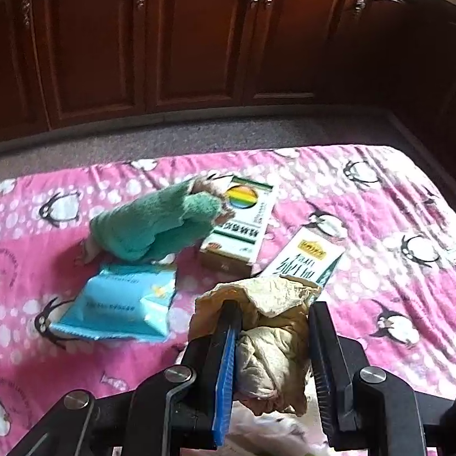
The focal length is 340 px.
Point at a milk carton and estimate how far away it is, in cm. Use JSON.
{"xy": [306, 257], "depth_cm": 29.7}
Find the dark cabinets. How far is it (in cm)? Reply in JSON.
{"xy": [195, 25], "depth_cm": 101.5}
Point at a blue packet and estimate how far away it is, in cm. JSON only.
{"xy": [122, 303], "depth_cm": 20.6}
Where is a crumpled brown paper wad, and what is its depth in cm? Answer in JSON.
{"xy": [265, 340], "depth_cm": 10.7}
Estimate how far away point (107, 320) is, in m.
0.202
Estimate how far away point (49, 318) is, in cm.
24.7
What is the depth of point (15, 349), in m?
0.219
